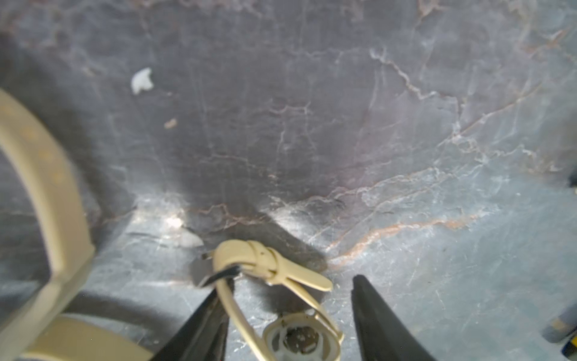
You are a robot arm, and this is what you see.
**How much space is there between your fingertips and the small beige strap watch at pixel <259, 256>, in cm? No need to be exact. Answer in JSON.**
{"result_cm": 3}

